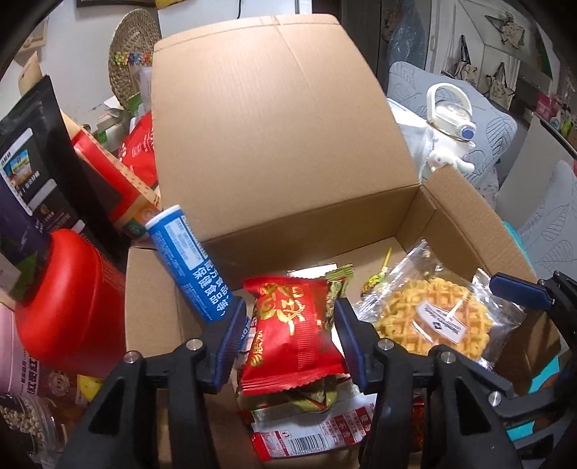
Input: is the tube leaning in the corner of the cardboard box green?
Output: no, it's blue
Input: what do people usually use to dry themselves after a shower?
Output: a towel
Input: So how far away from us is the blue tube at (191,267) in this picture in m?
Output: 0.13 meters
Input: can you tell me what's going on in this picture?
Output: a black robot gripper is reaching into an open cardboard box of packaged snacks, with more packages to the left and chairs in the background.
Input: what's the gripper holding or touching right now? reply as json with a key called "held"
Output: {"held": "red shiny packet"}
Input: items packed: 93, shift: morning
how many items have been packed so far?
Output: 93 items have been packed so far.
